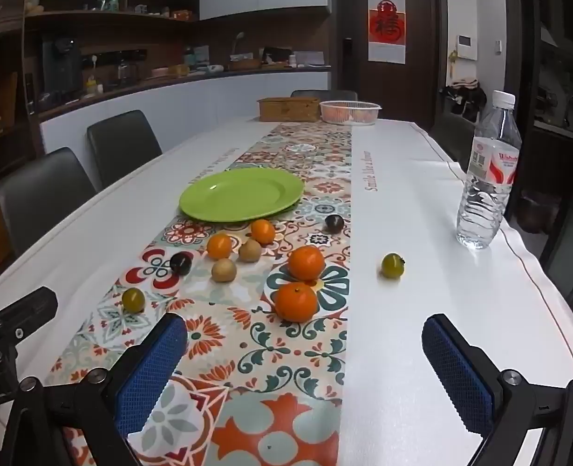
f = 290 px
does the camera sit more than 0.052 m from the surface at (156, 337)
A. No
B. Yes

B

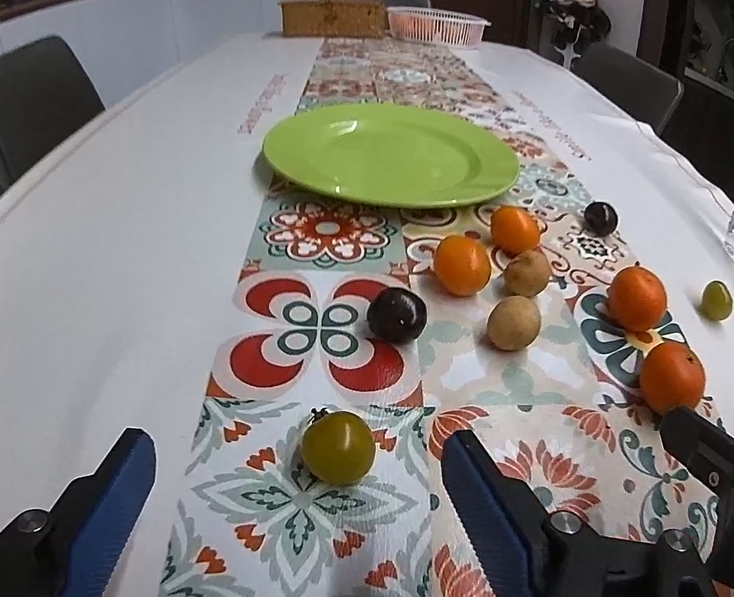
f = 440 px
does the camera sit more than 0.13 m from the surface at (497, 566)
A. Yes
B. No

B

